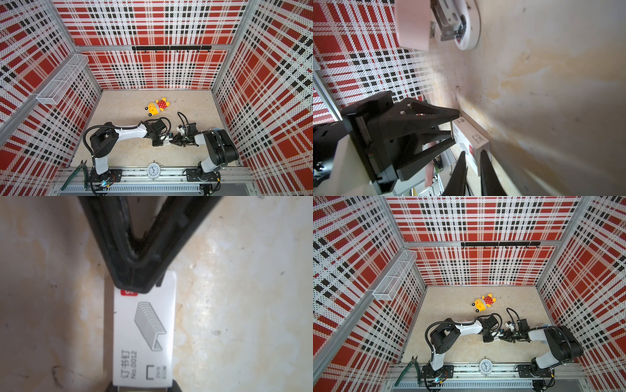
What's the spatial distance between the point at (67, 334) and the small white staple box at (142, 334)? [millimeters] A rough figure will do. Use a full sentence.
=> From the point at (67, 334) to the small white staple box at (142, 334) it is 46 mm.
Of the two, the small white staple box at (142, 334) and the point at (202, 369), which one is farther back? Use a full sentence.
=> Between the small white staple box at (142, 334) and the point at (202, 369), the greater distance from the camera belongs to the point at (202, 369).
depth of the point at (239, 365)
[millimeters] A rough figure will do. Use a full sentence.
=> Along the camera's viewing axis, the point at (239, 365) is 106 mm out.
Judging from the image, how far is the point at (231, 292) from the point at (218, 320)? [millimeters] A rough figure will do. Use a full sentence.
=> From the point at (231, 292) to the point at (218, 320) it is 17 mm.
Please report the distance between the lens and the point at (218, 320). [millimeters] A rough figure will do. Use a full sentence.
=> Relative to the camera, the point at (218, 320) sits at a depth of 101 mm.
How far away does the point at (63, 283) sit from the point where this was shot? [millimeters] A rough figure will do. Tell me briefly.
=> The camera depth at the point at (63, 283) is 87 mm.
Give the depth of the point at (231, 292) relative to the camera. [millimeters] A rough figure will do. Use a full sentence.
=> The point at (231, 292) appears at a camera distance of 101 mm.
